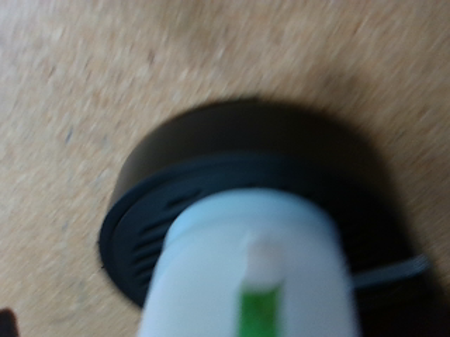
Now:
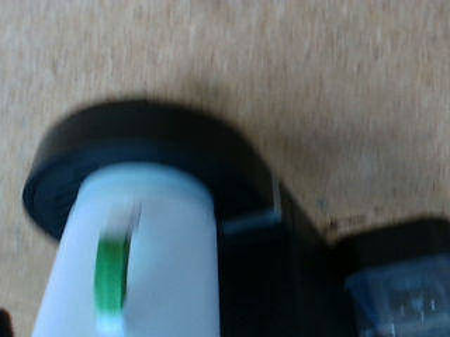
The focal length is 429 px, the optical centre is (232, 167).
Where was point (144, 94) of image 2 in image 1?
[256, 91]
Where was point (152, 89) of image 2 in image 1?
[268, 82]
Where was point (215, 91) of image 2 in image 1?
[351, 83]
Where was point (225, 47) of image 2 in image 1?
[376, 13]
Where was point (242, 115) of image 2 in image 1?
[381, 119]
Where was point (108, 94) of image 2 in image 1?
[212, 92]
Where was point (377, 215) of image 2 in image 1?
out of view
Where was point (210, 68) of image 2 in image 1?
[349, 47]
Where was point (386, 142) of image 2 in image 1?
out of view
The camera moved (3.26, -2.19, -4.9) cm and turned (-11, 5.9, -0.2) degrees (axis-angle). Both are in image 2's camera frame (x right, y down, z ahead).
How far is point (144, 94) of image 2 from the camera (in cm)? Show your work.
Match in image 1: (256, 91)
Lens distortion: small
Corrected for the turn = (256, 91) rotated by (11, -5.9, 0.2) degrees = (212, 2)
Shift in y = 2 − 94 = -92 px
Pixels from centre = 2 − 167 = -165 px
Depth = (focal length × move down − pixels from centre × move ahead) ÷ shift = (429 × (-2.19) − (-165) × (-4.9)) ÷ (-92) = (-939.51 − 808.5) ÷ (-92) = -1748.01 ÷ (-92) = 19.0 cm
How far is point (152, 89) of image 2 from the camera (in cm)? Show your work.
Match in image 1: (268, 82)
Lens distortion: small
Corrected for the turn = (268, 82) rotated by (11, -5.9, 0.2) degrees = (225, -8)
Shift in y = -8 − 89 = -97 px
Pixels from centre = -8 − 167 = -175 px
Depth = (focal length × move down − pixels from centre × move ahead) ÷ shift = (429 × (-2.19) − (-175) × (-4.9)) ÷ (-97) = (-939.51 − 857.5) ÷ (-97) = -1797.01 ÷ (-97) = 18.5 cm
